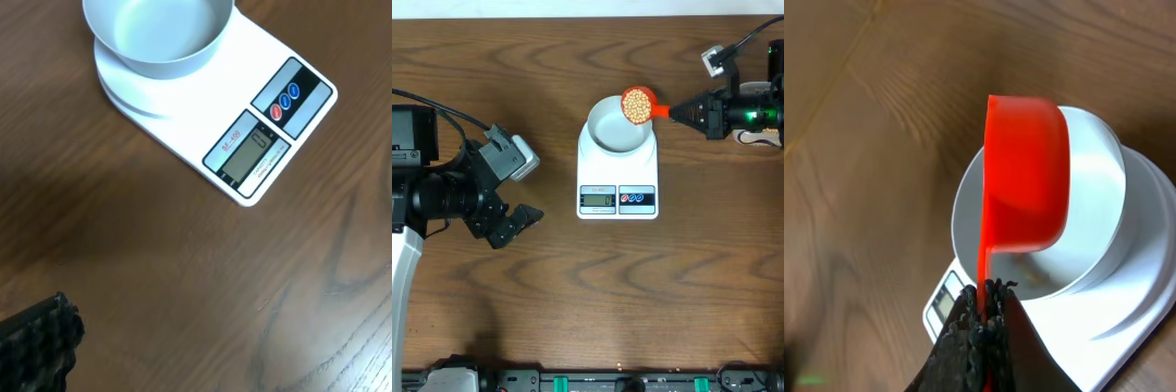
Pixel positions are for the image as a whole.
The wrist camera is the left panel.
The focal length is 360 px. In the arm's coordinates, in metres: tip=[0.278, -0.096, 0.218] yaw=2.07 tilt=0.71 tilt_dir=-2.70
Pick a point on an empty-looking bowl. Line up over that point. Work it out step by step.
Empty-looking bowl: pixel (158, 39)
Spot straight below the gripper: (233, 298)
Gap right in the image ≈ -0.074 m
Gap up in the image ≈ 0.227 m
Image right, in the arm's axes = (cos(yaw), sin(yaw)) = (cos(2.07), sin(2.07)) = (-0.479, 0.878)
Image up, in the arm's axes = (-sin(yaw), cos(yaw)) = (-0.878, -0.479)
Move = gap right × image right + gap up × image up = -0.074 × (-0.479, 0.878) + 0.227 × (-0.878, -0.479) = (-0.164, -0.174) m
New position = tip + move = (0.278, -0.096) + (-0.164, -0.174) = (0.114, -0.270) m
Distance to move = √((-0.164)² + (-0.174)²) = 0.239 m
Lined up before moving (within 0.02 m)? 0.239 ≥ 0.02, so no
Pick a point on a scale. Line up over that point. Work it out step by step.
Scale: pixel (256, 137)
Spot straight below the gripper: (233, 298)
Gap right in the image ≈ 0.018 m
Gap up in the image ≈ 0.145 m
Image right, in the arm's axes = (cos(yaw), sin(yaw)) = (cos(2.07), sin(2.07)) = (-0.479, 0.878)
Image up, in the arm's axes = (-sin(yaw), cos(yaw)) = (-0.878, -0.479)
Move = gap right × image right + gap up × image up = 0.018 × (-0.479, 0.878) + 0.145 × (-0.878, -0.479) = (-0.136, -0.054) m
New position = tip + move = (0.278, -0.096) + (-0.136, -0.054) = (0.142, -0.150) m
Distance to move = √((-0.136)² + (-0.054)²) = 0.146 m
Lined up before moving (within 0.02 m)? 0.146 ≥ 0.02, so no
